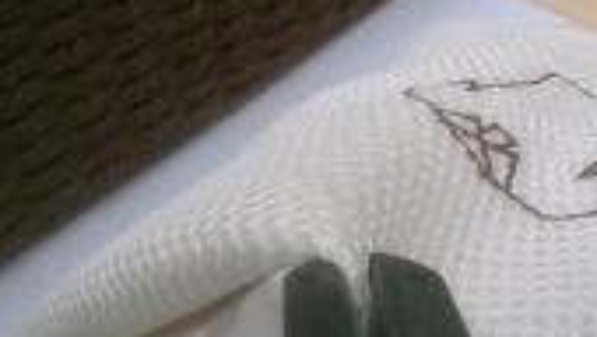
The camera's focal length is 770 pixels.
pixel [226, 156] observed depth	347 mm
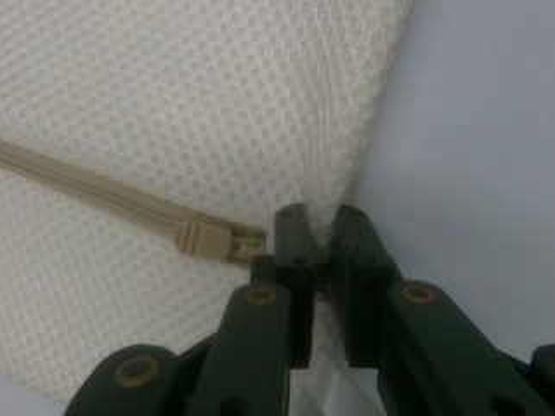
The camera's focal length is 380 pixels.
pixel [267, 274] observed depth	80 mm
